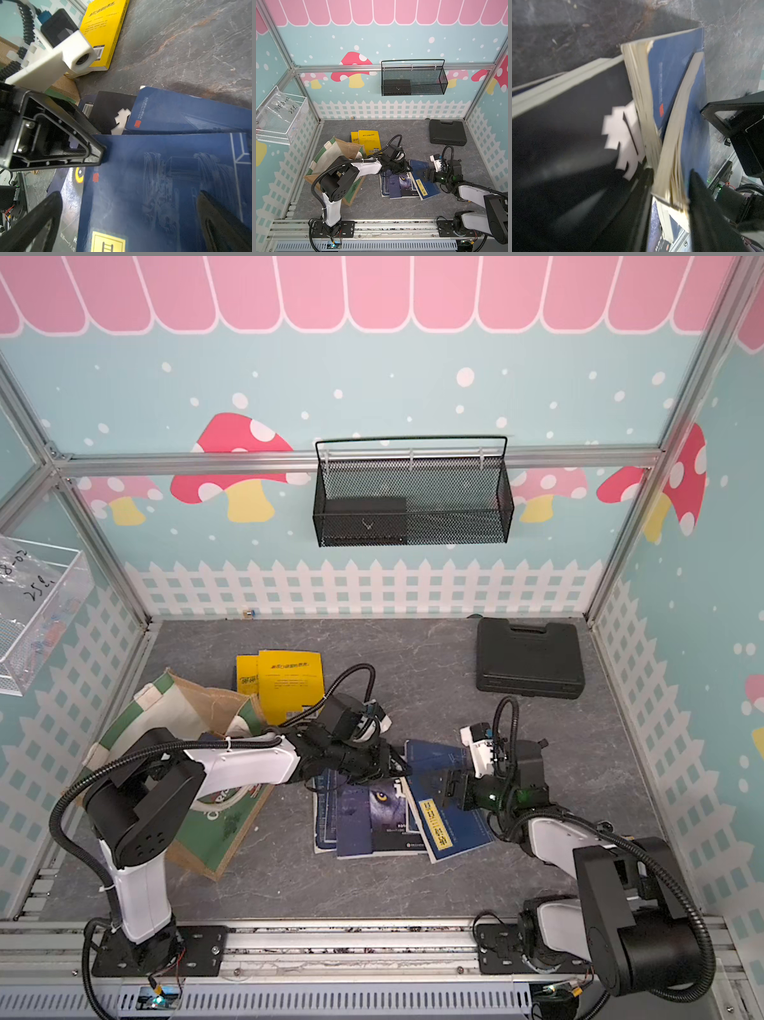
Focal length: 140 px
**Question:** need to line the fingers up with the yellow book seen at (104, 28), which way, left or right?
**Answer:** left

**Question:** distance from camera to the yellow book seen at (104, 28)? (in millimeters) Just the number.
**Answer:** 337

